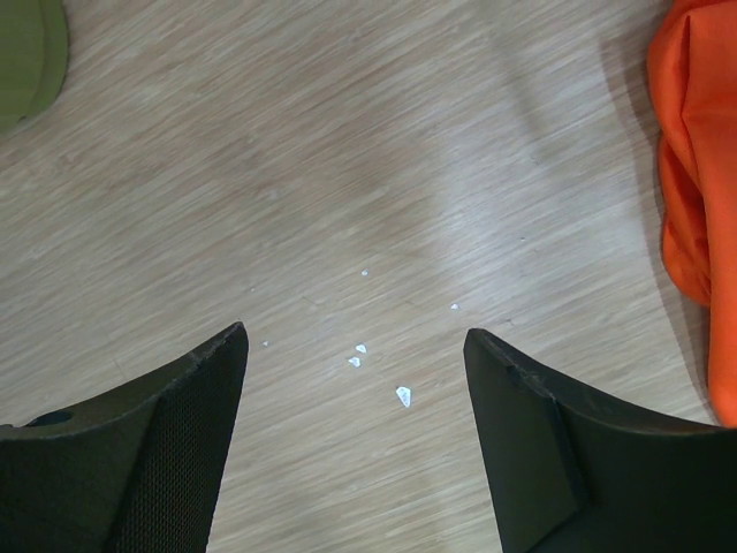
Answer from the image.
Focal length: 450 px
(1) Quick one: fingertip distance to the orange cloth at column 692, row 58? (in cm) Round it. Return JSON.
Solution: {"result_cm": 20}
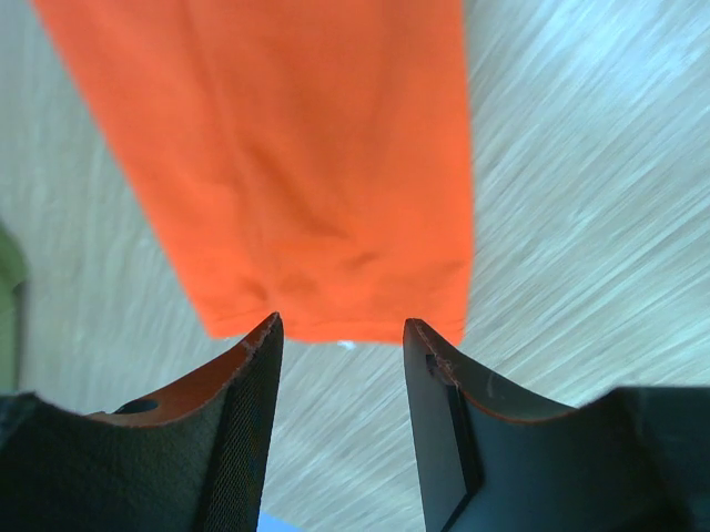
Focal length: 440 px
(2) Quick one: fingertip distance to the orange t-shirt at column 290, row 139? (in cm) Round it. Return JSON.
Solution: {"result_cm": 12}
